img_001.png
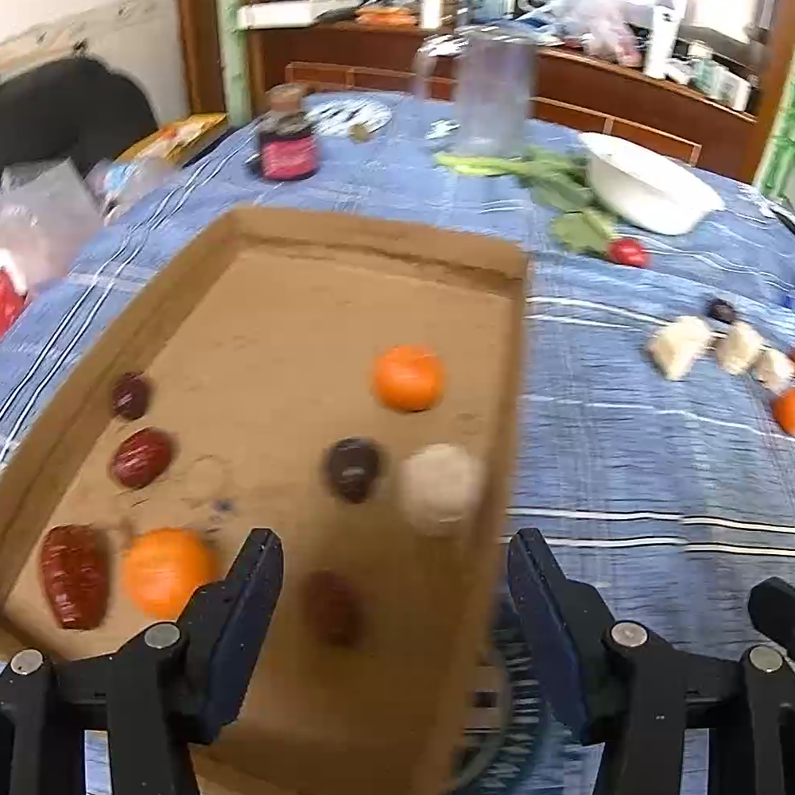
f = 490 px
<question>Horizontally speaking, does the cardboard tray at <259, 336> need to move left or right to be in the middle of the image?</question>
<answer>right</answer>
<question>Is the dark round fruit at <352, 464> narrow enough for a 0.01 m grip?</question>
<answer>nope</answer>
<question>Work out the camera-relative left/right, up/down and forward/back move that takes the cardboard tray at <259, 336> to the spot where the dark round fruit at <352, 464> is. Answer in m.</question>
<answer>right: 0.06 m, down: 0.07 m, back: 0.08 m</answer>
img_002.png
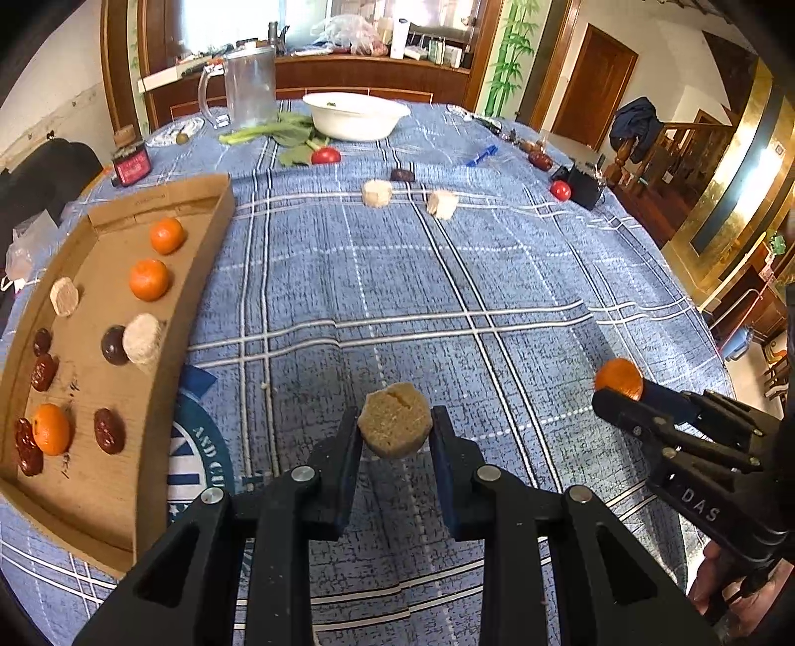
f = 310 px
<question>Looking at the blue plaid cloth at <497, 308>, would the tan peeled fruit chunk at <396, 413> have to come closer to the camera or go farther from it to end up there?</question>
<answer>farther</answer>
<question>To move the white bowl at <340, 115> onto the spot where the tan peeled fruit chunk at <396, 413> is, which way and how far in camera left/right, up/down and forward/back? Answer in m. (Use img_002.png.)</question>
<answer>right: 0.07 m, down: 0.30 m, back: 0.20 m</answer>
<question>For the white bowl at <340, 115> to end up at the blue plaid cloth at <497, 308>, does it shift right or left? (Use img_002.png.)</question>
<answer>right</answer>
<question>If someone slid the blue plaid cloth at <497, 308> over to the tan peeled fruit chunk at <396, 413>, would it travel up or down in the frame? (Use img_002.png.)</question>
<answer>down</answer>
